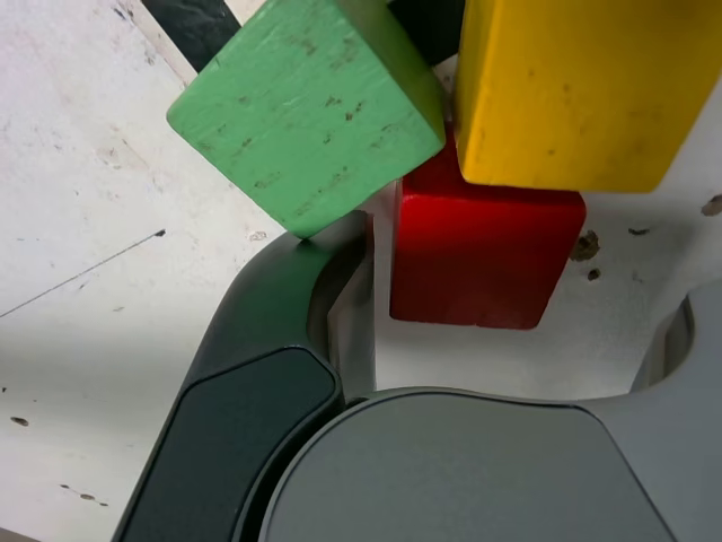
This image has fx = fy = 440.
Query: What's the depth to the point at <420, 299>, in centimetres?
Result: 10.7cm
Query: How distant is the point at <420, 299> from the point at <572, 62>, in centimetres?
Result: 5.8cm
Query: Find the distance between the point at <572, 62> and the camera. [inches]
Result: 2.8in
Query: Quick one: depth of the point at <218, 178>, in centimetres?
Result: 13.7cm
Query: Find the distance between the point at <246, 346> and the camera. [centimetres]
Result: 7.6cm
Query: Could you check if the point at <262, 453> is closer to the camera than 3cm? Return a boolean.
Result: False
